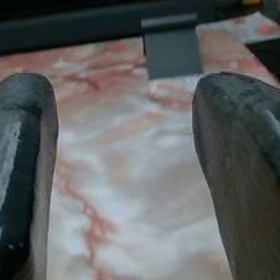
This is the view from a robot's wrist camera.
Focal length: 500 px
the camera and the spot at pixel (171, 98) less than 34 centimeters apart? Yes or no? no
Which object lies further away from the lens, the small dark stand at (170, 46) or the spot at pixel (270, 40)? the spot at pixel (270, 40)
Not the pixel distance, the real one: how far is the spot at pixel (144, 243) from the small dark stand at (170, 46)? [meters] 0.352 meters
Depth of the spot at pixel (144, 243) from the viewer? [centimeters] 32.6 centimeters
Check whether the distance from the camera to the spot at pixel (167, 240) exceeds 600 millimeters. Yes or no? no
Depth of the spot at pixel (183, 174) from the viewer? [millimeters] 401 millimeters
